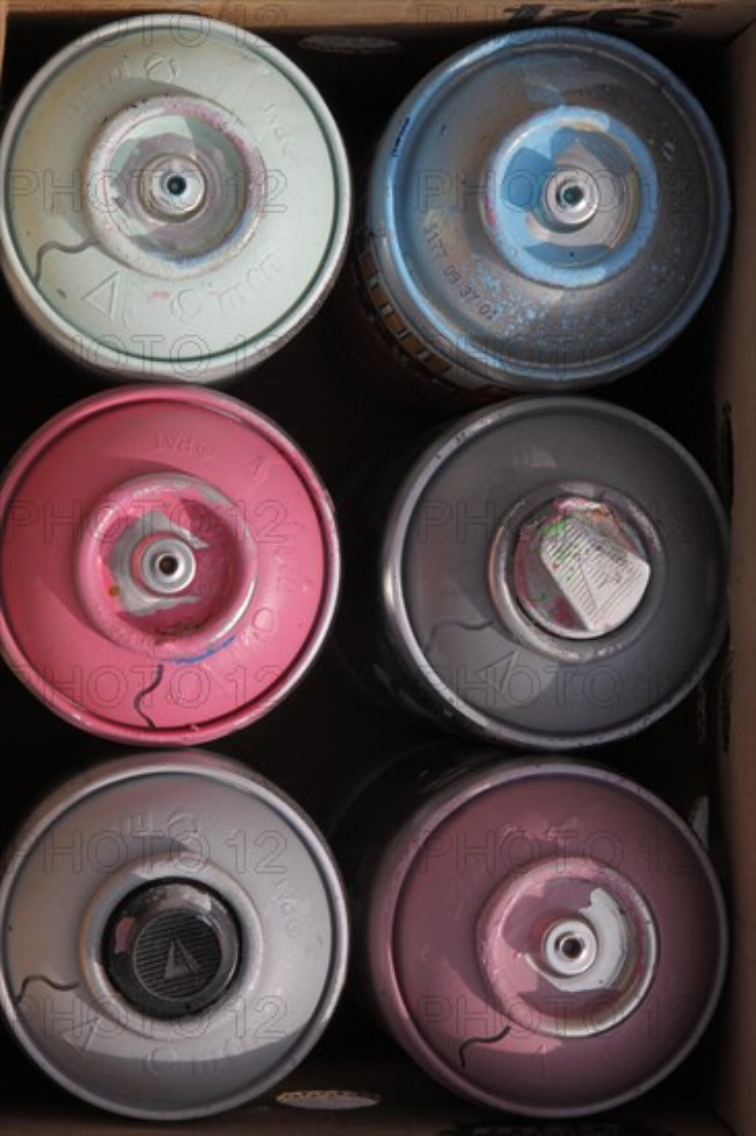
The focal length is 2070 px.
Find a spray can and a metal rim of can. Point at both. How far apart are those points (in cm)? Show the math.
Spray can: pixel (536, 930), depth ≈ 36.7 cm
Metal rim of can: pixel (393, 909), depth ≈ 37.9 cm
Difference across the image ≈ 2.5 cm
Depth difference = 37.9 - 36.7 = 1.2 cm
Total distance = √(difference across the image² + depth difference²) = √(2.5² + 1.2²) = 2.8 cm
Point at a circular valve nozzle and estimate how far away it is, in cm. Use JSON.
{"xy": [172, 949], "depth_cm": 35.6}
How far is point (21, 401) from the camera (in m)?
0.44
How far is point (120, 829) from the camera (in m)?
0.36
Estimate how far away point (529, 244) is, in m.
0.38
